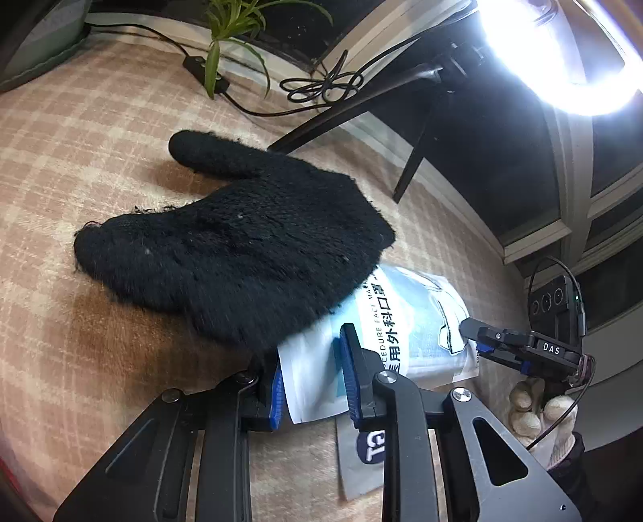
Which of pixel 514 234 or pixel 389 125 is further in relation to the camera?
pixel 514 234

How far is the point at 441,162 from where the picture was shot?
40.9 cm

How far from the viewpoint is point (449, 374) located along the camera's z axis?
0.189 meters

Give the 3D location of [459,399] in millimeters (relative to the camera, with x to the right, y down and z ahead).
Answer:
(47, 43, 62)

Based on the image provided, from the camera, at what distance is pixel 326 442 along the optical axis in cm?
12.3

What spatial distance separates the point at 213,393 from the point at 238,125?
0.648 feet

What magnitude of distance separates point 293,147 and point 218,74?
0.132 m

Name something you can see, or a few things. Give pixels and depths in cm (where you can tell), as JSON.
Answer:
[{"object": "mask packet", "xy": [406, 321], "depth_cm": 16.6}, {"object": "black glove", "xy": [241, 248]}]

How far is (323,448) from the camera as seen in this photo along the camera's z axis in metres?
0.120

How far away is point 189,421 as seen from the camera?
0.061 meters

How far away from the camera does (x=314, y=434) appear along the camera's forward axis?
12.1 centimetres

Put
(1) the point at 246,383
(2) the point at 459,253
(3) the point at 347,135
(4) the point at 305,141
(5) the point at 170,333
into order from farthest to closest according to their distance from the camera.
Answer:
(2) the point at 459,253 → (3) the point at 347,135 → (4) the point at 305,141 → (5) the point at 170,333 → (1) the point at 246,383

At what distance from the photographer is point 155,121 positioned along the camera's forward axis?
0.129 metres

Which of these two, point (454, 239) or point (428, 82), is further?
point (454, 239)

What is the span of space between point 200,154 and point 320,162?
135 mm

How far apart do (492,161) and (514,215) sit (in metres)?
0.294

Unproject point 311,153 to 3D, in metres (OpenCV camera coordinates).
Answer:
(-0.005, -0.112, 0.224)

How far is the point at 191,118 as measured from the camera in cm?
15.1
